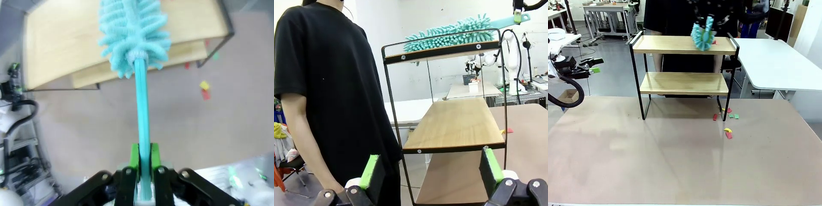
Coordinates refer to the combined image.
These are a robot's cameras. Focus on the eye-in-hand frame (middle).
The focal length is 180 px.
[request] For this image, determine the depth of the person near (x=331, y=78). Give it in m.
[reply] About 0.450 m.
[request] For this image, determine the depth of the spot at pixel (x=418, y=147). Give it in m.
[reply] About 0.340 m.
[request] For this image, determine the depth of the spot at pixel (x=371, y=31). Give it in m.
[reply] About 2.163 m.
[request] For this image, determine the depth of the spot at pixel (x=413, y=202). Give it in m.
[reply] About 0.393 m.
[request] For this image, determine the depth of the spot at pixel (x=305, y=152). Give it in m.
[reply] About 0.403 m.
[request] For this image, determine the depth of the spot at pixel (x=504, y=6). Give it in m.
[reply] About 2.794 m.
